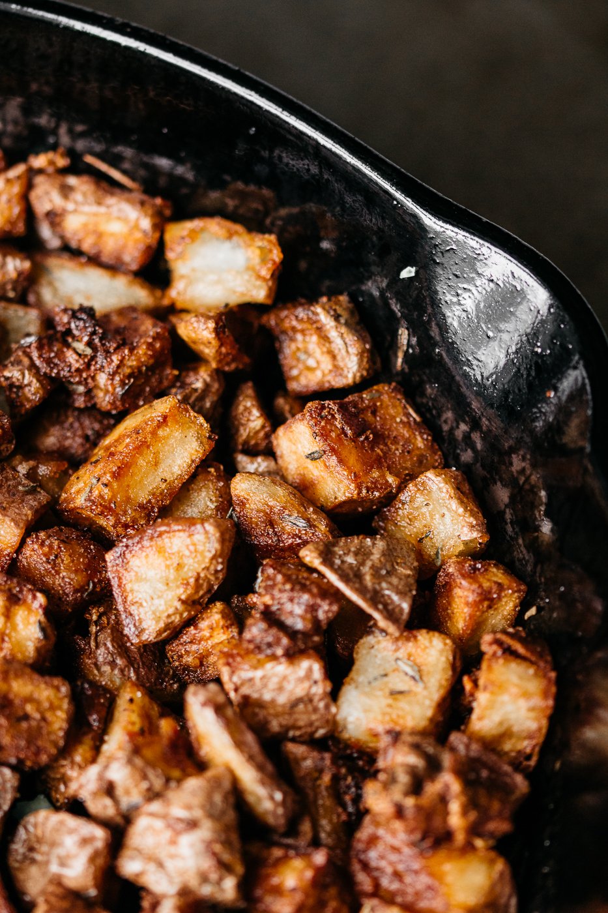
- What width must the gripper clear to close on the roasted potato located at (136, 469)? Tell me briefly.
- 1.5 centimetres wide.
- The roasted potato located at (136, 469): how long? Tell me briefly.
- close to 2.8 centimetres
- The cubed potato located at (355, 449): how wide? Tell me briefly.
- 2.0 centimetres or so.
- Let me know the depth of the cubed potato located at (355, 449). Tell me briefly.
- Roughly 21.4 centimetres.
